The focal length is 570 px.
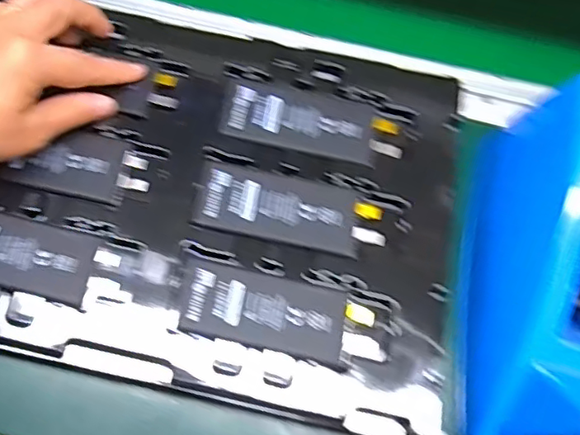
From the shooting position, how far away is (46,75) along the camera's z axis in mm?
298

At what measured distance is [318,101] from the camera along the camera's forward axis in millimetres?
384

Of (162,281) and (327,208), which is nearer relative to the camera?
(162,281)

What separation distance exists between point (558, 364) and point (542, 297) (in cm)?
3.7

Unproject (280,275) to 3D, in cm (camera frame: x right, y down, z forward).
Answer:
(-0.8, 3.4, 34.6)

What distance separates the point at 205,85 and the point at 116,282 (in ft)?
0.463

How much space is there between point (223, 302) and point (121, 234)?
0.073m

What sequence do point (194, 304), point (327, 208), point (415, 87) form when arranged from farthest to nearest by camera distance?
point (415, 87) > point (327, 208) > point (194, 304)

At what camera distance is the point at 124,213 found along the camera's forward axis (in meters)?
0.336

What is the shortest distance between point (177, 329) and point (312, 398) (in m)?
0.083

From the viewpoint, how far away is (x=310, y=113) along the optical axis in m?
0.380

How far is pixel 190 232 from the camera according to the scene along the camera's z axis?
338 mm

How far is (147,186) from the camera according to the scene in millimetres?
346

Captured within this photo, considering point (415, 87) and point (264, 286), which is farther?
point (415, 87)

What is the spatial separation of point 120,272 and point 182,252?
0.039 meters

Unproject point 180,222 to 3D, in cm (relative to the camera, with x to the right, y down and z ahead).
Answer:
(-6.7, 0.3, 33.9)

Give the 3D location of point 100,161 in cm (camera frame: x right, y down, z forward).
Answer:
(-11.9, -3.5, 34.4)

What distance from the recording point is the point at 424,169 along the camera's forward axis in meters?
0.380

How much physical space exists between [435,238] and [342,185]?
62 millimetres

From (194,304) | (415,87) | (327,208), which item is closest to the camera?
(194,304)

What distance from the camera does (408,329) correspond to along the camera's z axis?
34.9 cm

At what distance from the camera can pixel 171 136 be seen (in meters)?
0.355

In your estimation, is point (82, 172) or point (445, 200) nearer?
point (82, 172)
